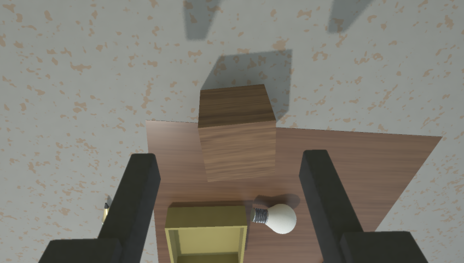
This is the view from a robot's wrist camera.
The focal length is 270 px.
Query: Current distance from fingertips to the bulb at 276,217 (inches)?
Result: 5.9in in a straight line.
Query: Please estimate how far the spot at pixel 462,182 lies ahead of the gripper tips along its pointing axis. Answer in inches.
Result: Around 3.6in forward.
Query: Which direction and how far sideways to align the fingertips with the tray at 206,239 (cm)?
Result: For the tray at 206,239: 2.6cm to the left.
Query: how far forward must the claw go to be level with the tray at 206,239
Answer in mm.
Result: Roughly 77mm.
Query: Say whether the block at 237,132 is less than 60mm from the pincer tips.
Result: Yes
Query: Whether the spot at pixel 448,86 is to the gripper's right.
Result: Yes
